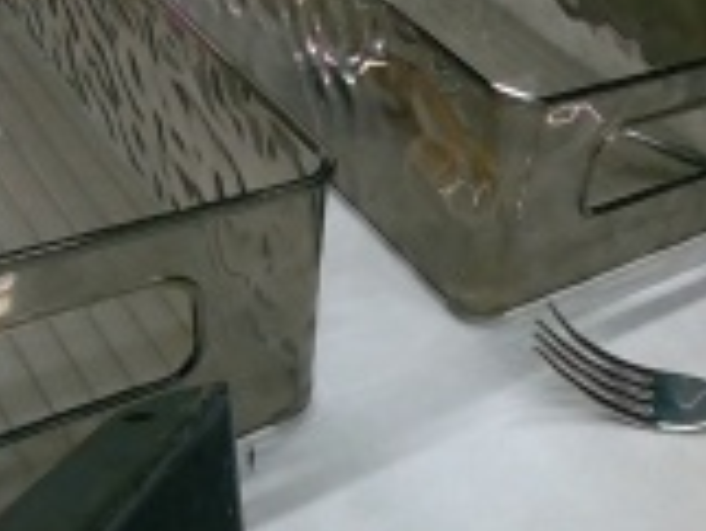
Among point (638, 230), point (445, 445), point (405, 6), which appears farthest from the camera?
point (405, 6)

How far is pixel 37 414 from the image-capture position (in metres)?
0.252

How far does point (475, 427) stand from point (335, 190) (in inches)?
4.46

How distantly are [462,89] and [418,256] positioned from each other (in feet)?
0.210

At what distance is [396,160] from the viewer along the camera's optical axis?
0.296 m

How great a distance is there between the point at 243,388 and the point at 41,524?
0.537 feet

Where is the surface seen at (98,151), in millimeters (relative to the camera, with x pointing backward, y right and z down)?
(-341, -82, -37)

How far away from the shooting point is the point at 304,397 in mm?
254

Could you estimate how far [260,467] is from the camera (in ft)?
0.795

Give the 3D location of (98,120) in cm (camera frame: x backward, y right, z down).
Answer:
(-35.1, -8.4, -4.8)

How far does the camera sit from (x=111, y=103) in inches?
13.06

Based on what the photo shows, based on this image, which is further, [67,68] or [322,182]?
[67,68]

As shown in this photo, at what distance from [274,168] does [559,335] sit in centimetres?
10.4

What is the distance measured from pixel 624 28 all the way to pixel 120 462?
0.362m

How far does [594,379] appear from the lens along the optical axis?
27.2 cm

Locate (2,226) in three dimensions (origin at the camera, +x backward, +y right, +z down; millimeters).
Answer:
(-309, -102, -10)

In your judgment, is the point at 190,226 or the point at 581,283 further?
the point at 581,283

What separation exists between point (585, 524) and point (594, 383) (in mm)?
51

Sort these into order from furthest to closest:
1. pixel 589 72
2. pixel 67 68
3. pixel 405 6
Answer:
pixel 405 6 → pixel 589 72 → pixel 67 68

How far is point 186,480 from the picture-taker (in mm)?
85

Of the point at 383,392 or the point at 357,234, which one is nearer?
the point at 383,392

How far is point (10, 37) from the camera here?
397 mm

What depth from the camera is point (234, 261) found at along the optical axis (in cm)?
20.9
